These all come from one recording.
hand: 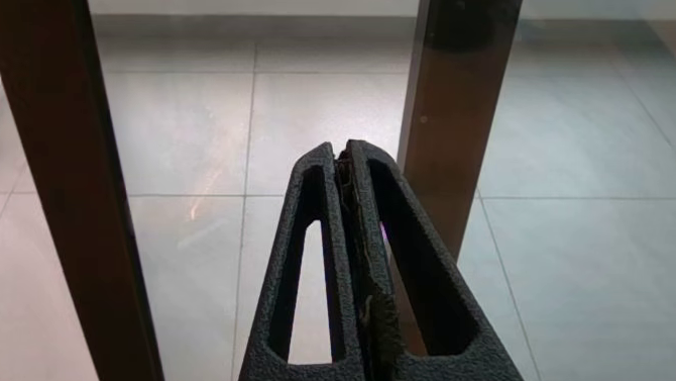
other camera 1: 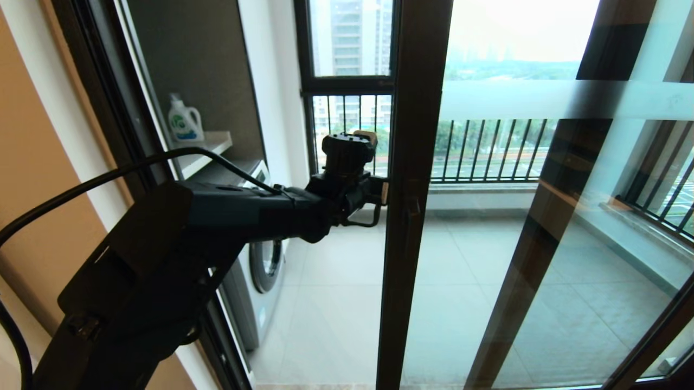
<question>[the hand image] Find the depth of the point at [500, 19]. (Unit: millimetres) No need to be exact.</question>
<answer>628</answer>
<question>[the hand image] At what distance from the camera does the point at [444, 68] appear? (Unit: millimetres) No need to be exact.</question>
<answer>661</answer>
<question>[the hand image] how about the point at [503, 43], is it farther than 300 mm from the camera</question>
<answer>Yep.</answer>
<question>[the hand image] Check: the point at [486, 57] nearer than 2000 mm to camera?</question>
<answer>Yep.</answer>
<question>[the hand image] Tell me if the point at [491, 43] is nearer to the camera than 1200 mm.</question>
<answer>Yep.</answer>
